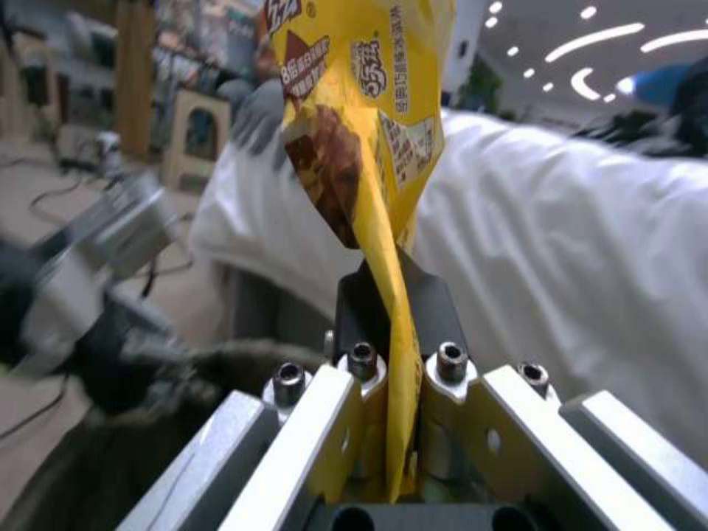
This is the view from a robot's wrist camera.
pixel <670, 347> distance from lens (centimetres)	36.6
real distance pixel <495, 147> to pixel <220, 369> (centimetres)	40.5
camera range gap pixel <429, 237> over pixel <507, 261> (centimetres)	7.1
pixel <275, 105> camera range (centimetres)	80.0
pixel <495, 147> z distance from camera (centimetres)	47.9
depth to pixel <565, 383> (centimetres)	44.7
